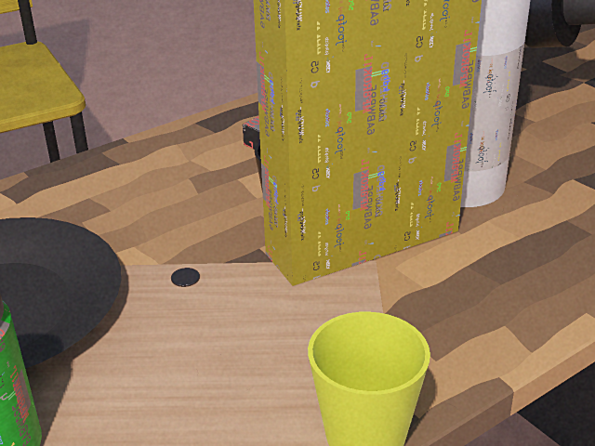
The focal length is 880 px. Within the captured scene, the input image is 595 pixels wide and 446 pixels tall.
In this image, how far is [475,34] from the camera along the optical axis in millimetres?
702

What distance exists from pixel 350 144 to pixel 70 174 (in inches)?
13.89

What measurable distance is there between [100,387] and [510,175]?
468 millimetres

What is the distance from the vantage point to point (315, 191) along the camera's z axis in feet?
2.315

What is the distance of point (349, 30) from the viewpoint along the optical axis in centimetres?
64.3

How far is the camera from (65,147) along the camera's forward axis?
2.693 m

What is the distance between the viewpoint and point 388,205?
0.752 meters

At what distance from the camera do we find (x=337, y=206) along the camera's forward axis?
725 millimetres

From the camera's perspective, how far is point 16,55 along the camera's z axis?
213.7 centimetres

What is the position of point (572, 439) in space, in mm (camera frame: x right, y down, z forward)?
(510, 403, 1653)

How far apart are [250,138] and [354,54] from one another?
0.993 feet

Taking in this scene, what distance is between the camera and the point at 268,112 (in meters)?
0.689

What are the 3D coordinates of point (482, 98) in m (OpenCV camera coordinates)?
(0.163, -0.110, 0.782)

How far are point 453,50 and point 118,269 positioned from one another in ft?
1.073

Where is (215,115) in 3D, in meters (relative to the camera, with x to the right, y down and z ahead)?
(-0.095, -0.124, 1.015)

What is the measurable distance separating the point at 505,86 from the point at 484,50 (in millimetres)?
45

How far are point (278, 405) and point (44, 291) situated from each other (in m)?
0.240

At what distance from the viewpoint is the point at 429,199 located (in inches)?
30.35
